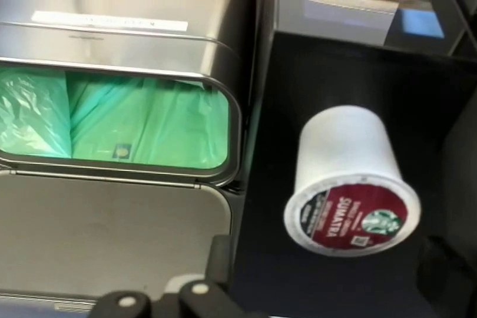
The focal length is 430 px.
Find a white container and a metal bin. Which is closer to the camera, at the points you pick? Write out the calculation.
White container: pixel (351, 177), depth ≈ 14.6 cm
Metal bin: pixel (130, 55), depth ≈ 31.2 cm
Compare the depths: 14.6 < 31.2
Closer to the camera: white container
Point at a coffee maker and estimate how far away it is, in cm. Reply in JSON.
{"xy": [361, 288], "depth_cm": 27.9}
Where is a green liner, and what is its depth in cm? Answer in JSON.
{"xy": [148, 126], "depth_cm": 42.1}
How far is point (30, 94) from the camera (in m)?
0.388
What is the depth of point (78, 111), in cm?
42.4
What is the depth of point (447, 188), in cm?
18.0
